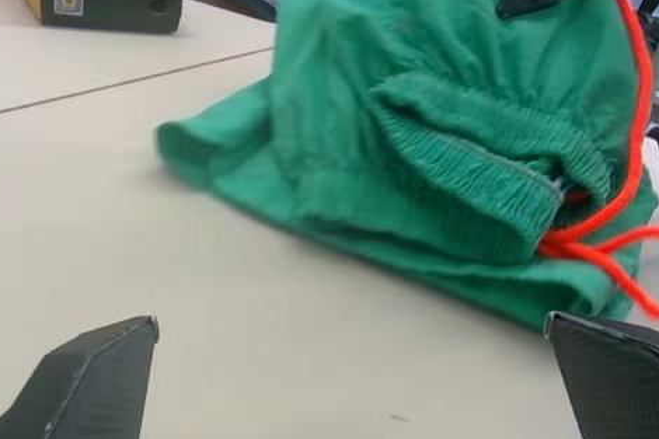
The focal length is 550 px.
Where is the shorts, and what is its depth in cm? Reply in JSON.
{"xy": [432, 163], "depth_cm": 23.4}
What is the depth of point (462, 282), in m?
0.238
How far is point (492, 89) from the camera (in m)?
0.252
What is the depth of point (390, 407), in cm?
17.6
